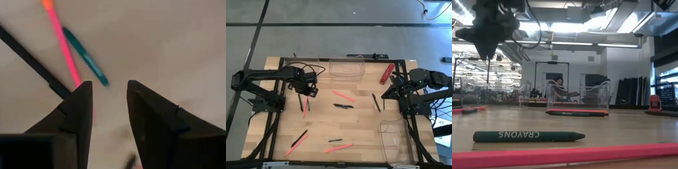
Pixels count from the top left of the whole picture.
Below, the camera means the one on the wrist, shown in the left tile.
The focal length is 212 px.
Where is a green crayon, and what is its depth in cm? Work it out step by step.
Pixel: (85, 56)
Edges: (62, 27), (108, 84)
Apparent size = sqrt((108 - 62)**2 + (84 - 27)**2) = 73 px
True size ~ 9.0 cm
Depth = focal length * true size / apparent size = 212 * 9.0 / 73 = 26.1 cm
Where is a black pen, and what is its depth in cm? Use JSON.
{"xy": [23, 56], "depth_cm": 23.6}
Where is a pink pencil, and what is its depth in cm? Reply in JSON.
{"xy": [62, 43], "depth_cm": 24.0}
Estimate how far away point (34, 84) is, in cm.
25.4
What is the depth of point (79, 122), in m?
0.065
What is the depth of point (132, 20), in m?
0.239
